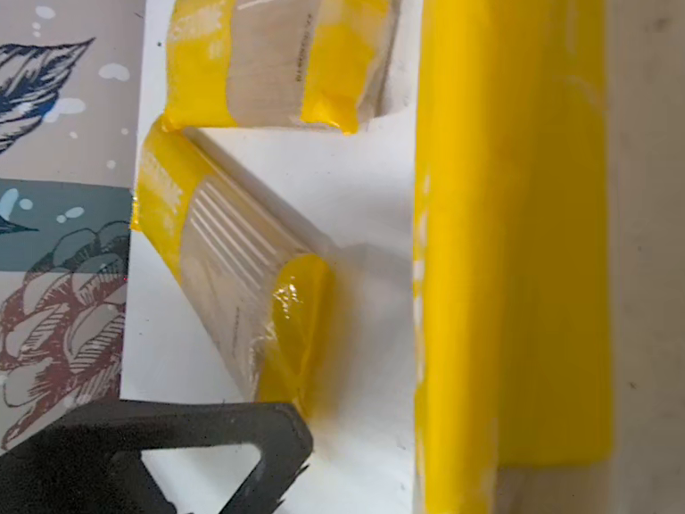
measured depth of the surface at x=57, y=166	66.7 cm
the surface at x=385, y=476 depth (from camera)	23.7 cm
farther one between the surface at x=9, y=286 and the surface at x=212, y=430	The surface at x=9, y=286
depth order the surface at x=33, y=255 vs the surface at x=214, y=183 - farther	The surface at x=33, y=255
